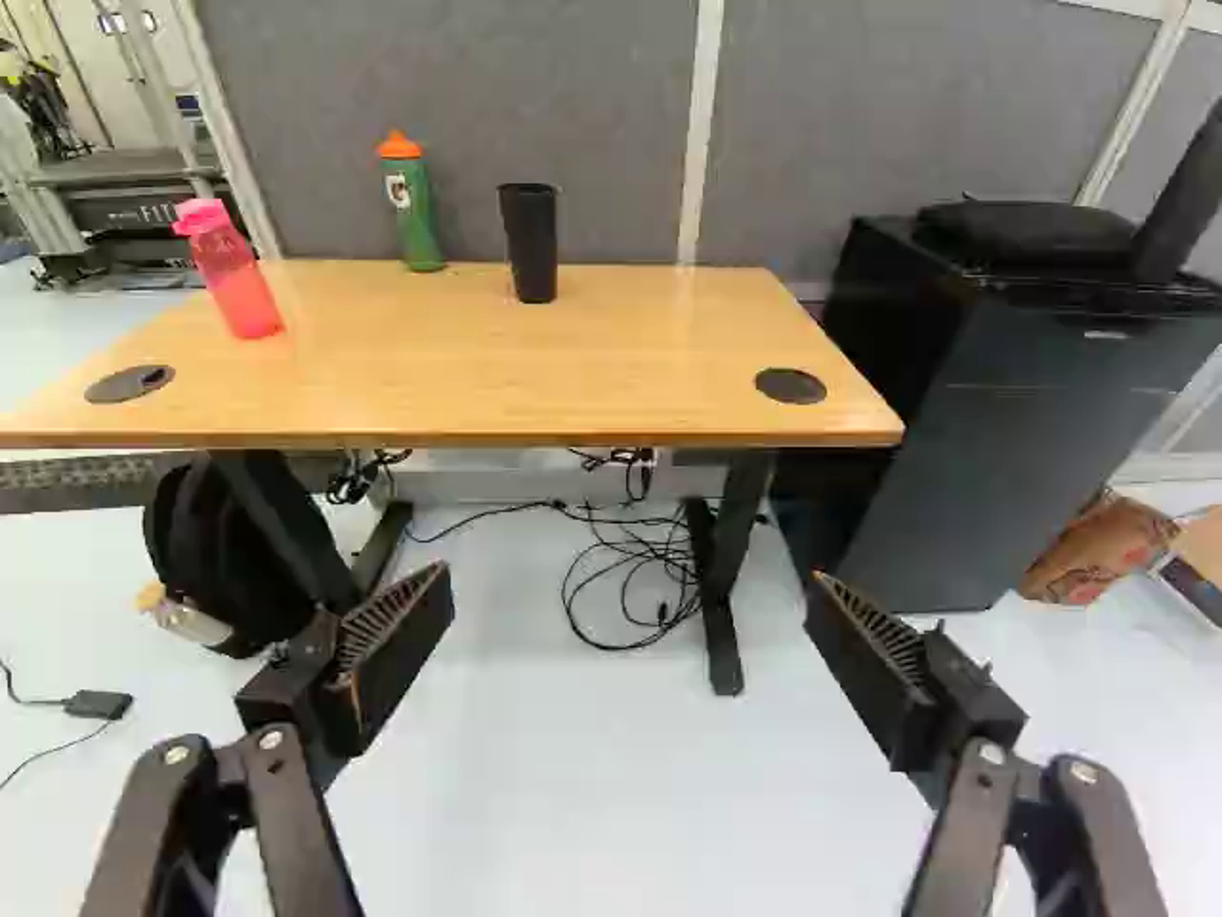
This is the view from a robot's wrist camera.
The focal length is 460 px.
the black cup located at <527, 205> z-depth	26.7 in
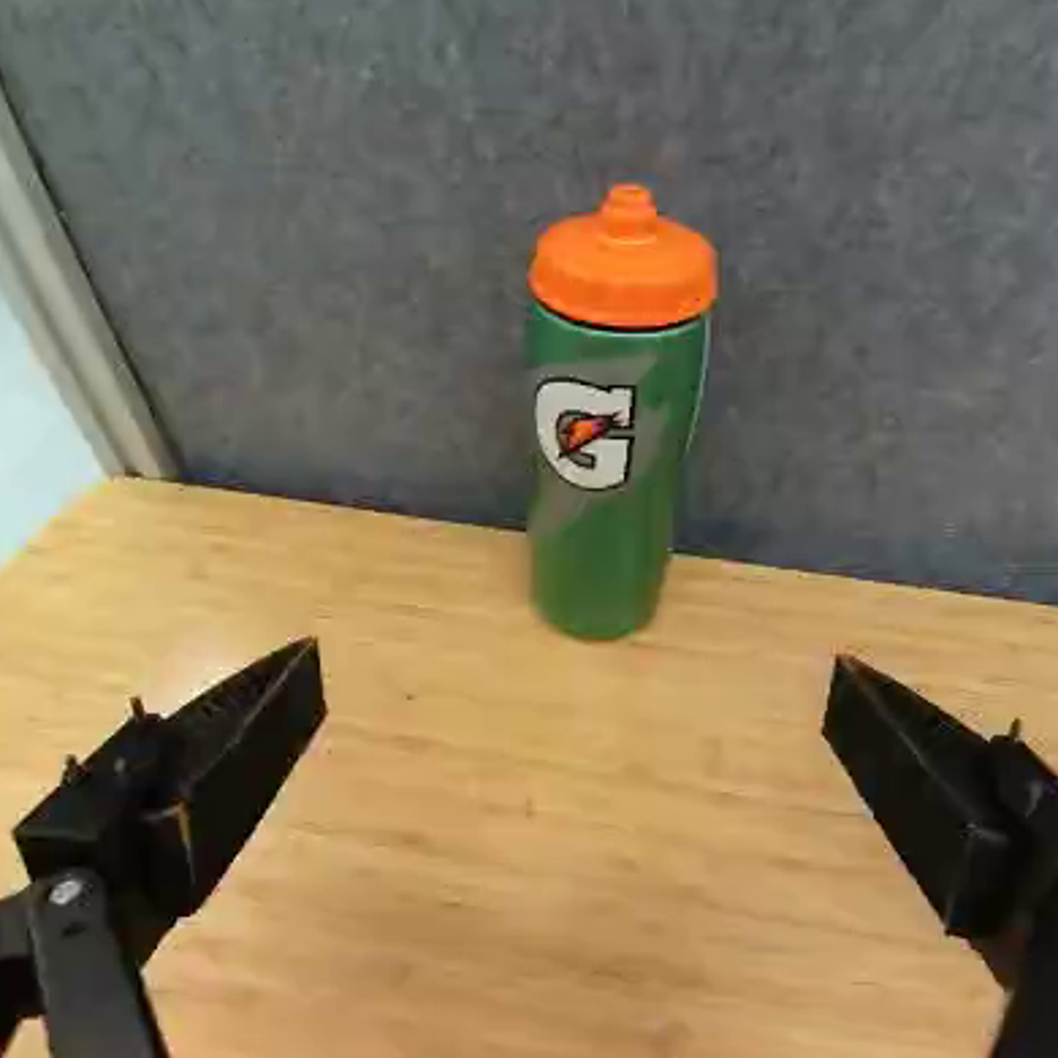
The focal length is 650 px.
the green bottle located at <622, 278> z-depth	8.8 in
